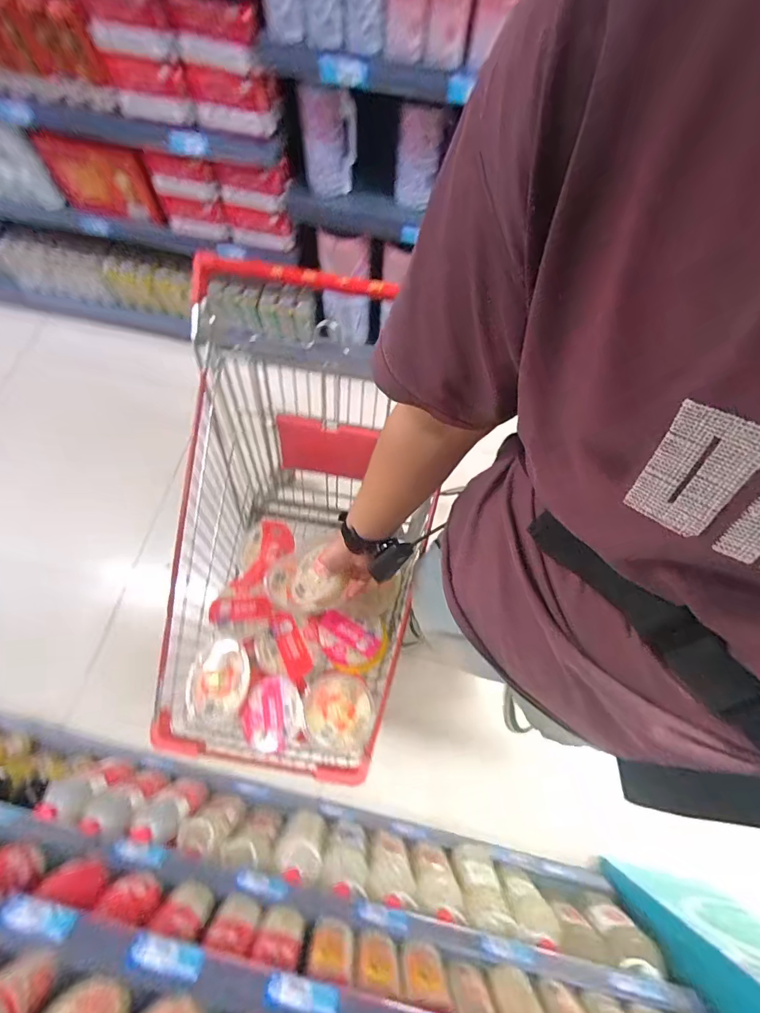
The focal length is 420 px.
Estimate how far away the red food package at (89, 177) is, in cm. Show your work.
Endpoints: (29, 134), (164, 223)
Actual span ≈ 52.4 cm
Span in pixels = sqrt((164 - 29)^2 + (223 - 134)^2) = 162 px
Depth = focal length * actual span / span in pixels = 420 * 52.4 / 162 = 135.9 cm
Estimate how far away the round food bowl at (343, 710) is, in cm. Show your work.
Endpoints: (338, 672), (338, 755)
Actual span ≈ 14.8 cm
Span in pixels = 755 - 672 = 83 px
Depth = focal length * actual span / span in pixels = 420 * 14.8 / 83 = 74.9 cm
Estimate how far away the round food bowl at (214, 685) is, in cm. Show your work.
Endpoints: (221, 638), (220, 723)
Actual span ≈ 16.2 cm
Span in pixels = sqrt((221 - 220)^2 + (723 - 638)^2) = 85 px
Depth = focal length * actual span / span in pixels = 420 * 16.2 / 85 = 80.0 cm
